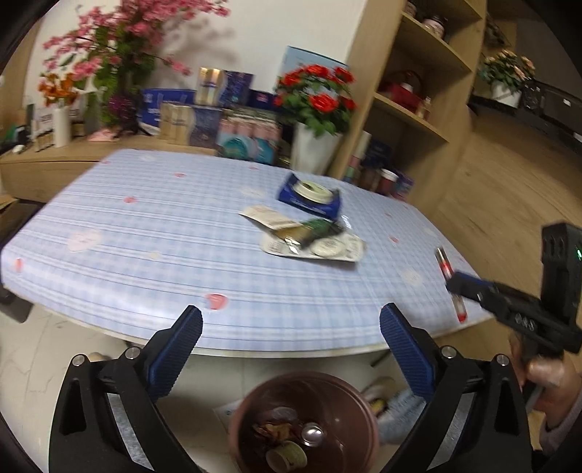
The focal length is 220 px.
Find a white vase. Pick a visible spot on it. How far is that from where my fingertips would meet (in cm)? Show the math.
Where the fingertips would meet: at (289, 300), depth: about 13.1 cm
White vase: at (314, 152), depth: about 72.9 cm
Ahead = object depth - fingertip depth = 72.9 - 13.1 = 59.8 cm
Right of the fingertips: about 8.7 cm
Down from the fingertips: about -34.3 cm
Total distance = sqrt(ahead^2 + right^2 + down^2) = sqrt(59.8^2 + 8.7^2 + (-34.3)^2) = 69.5 cm
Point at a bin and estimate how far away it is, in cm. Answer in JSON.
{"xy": [363, 411], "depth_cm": 31.5}
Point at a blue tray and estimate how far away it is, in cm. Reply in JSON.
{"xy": [310, 206], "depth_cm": 49.2}
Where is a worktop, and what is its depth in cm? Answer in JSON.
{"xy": [145, 233], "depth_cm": 30.6}
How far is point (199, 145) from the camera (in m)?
0.786
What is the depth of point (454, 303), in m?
0.180
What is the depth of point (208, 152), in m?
0.759
